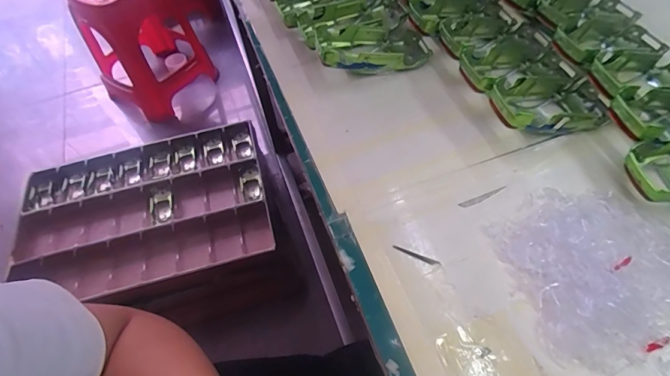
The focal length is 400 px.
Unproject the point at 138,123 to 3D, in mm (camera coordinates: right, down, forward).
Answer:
(-803, -263, 1614)

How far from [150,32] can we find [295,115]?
1.471 m

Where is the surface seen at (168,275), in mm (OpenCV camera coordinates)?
(-393, 206, 935)

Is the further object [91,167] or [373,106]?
[91,167]

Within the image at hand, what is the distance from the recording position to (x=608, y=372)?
0.270 m

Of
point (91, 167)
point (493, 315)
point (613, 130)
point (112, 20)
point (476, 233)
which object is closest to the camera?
point (493, 315)

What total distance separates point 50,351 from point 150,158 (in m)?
0.990

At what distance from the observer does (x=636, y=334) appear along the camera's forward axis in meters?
0.278

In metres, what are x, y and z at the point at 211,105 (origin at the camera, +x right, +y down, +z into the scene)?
(-0.509, -0.342, 1.628)

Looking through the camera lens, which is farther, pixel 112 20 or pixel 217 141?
pixel 112 20

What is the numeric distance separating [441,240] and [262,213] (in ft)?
2.424

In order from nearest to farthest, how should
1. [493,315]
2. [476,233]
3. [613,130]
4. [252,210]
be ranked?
[493,315] < [476,233] < [613,130] < [252,210]

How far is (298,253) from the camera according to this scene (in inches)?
42.47

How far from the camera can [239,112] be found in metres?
1.711

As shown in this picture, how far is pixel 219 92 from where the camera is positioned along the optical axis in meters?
1.651

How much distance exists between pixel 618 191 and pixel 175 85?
153.2cm

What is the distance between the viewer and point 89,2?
1.308 meters

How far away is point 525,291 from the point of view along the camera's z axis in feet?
1.000

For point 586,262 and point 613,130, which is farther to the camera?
point 613,130

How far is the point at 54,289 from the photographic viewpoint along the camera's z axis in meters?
0.283

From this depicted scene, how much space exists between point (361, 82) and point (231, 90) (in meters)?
1.315

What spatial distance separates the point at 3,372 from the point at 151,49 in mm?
1713

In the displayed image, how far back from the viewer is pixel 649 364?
27.1 centimetres
